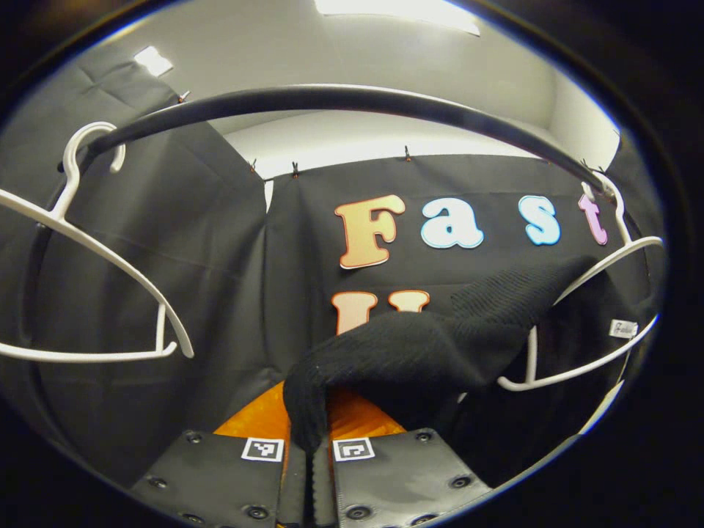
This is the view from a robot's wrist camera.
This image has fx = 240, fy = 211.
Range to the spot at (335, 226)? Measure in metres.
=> Approx. 0.900 m
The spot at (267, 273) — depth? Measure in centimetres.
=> Approx. 89.9 cm
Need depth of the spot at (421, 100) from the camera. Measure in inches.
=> Approx. 4.4 in
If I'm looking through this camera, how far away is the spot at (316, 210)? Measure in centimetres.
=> Approx. 95.0 cm
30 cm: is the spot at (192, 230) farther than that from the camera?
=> Yes
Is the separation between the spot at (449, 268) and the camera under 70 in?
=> Yes
